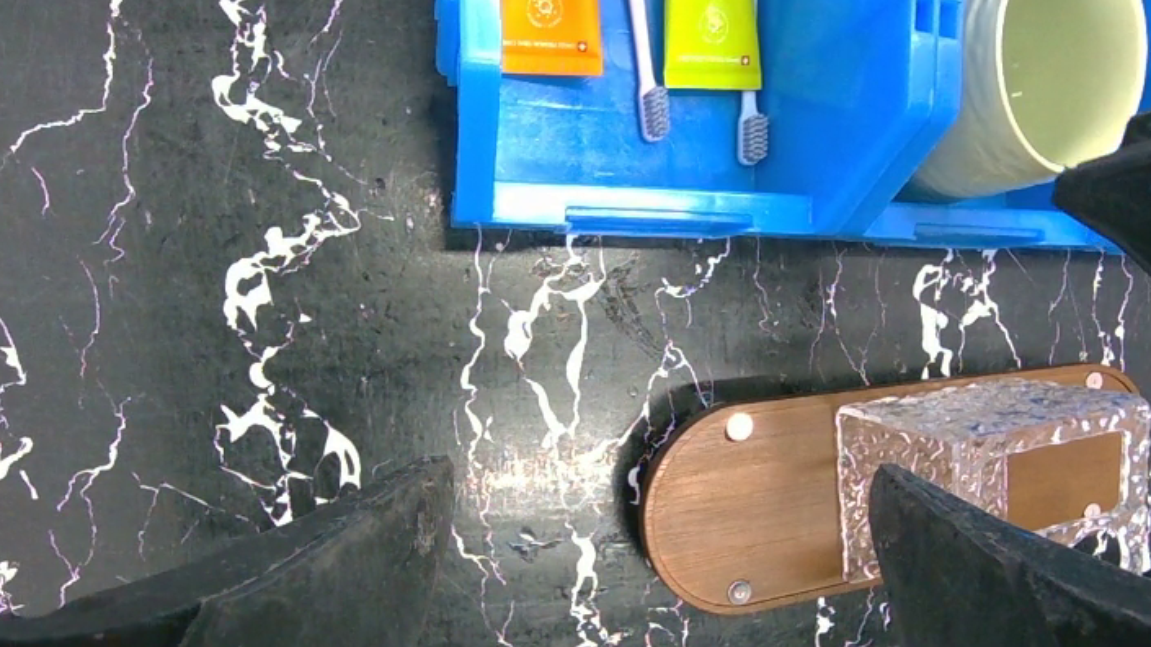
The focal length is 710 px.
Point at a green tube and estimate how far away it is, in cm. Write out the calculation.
Location: (709, 30)
Edge pixels: (666, 42), (758, 42)
Size in the image = 758 - 666 = 92 px
Real size ≈ 4.1 cm
Depth = focal length * real size / size in the image = 710 * 4.1 / 92 = 31.6 cm
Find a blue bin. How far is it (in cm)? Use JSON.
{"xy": [578, 169], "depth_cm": 30.6}
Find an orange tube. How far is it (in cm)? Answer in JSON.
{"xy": [551, 43], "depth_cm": 28.2}
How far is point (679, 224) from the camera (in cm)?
28.0
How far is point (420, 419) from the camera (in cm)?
30.0
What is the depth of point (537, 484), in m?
0.32
